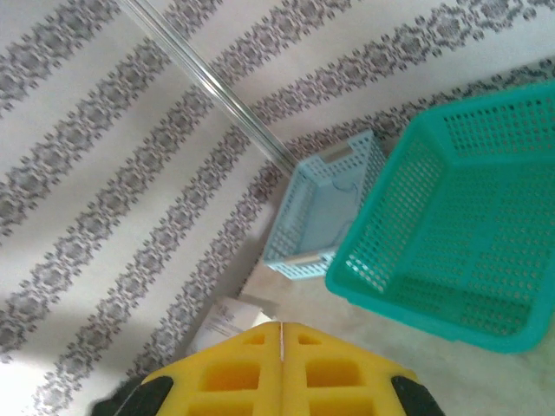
Of the spot at pixel <205, 176> and the spot at pixel <40, 167>, which lies nearer to the camera? the spot at pixel <40, 167>
How much farther away does the spot at pixel <352, 37> sit than the spot at pixel <538, 307> in inches? Round it. 11 in
Does the spot at pixel <22, 196> sit beyond the 53 in mark from the camera? (yes/no) no
